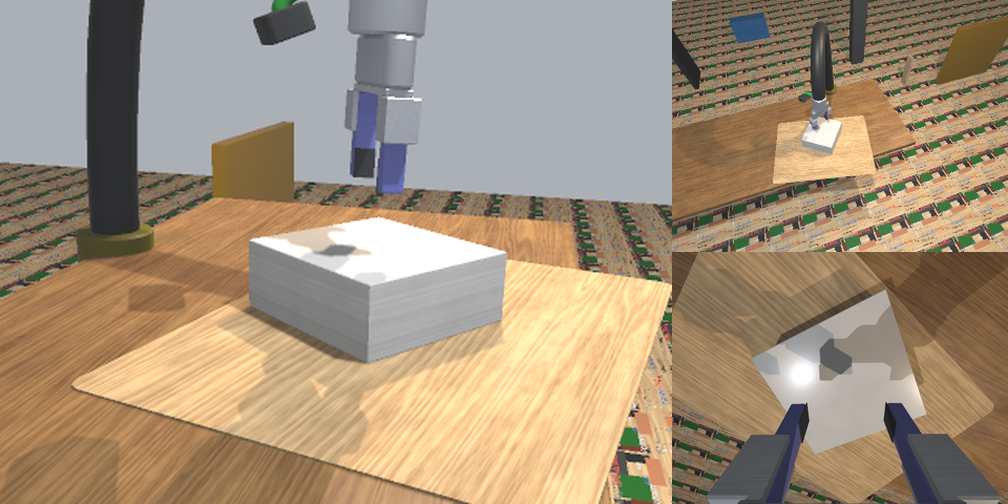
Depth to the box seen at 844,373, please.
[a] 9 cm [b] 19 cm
[b]
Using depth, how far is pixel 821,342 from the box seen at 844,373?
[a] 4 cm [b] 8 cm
[a]
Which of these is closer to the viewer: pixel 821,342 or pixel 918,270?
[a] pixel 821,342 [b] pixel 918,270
[a]
